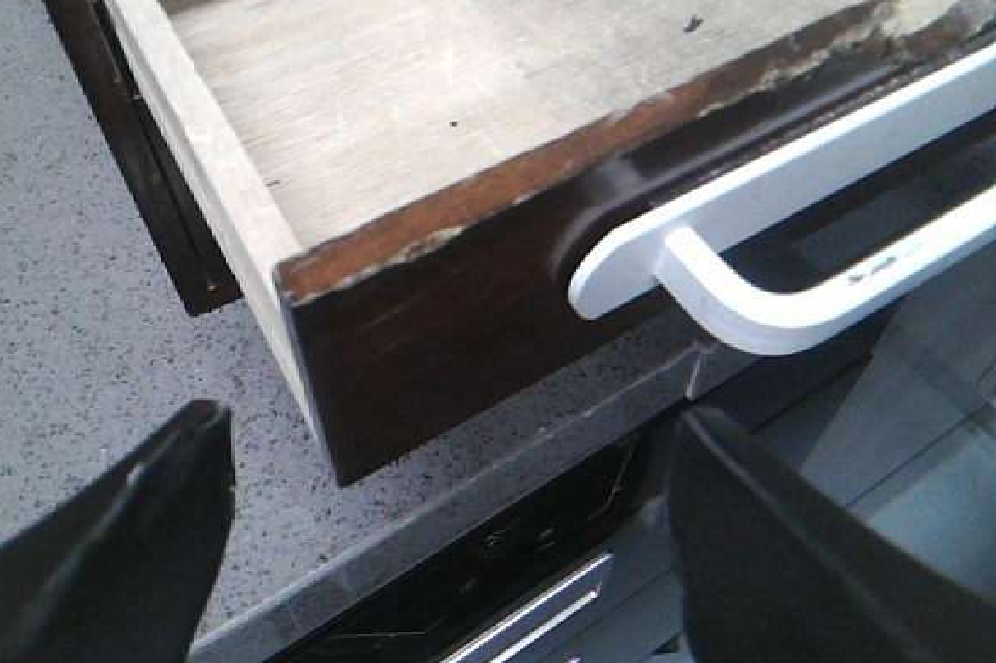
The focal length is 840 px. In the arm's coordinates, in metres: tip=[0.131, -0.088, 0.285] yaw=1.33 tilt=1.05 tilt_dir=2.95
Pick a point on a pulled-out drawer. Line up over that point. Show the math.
Pulled-out drawer: at (469, 311)
Going straight down, the gripper lands: below the image
Error right in the image ≈ 0.002 m
Error up in the image ≈ 0.040 m
Image right, in the arm's axes = (cos(yaw), sin(yaw)) = (cos(1.33), sin(1.33)) = (0.238, 0.971)
Image up, in the arm's axes = (-sin(yaw), cos(yaw)) = (-0.971, 0.238)
Move = error right × image right + error up × image up = 0.002 × (0.238, 0.971) + 0.040 × (-0.971, 0.238) = (-0.038, 0.011) m
Target = tip + move = (0.131, -0.088) + (-0.038, 0.011) = (0.093, -0.077) m
Distance to move = √((-0.038)² + 0.011²) = 0.040 m
Lined up before moving (within 0.02 m)? 0.040 ≥ 0.02, so no
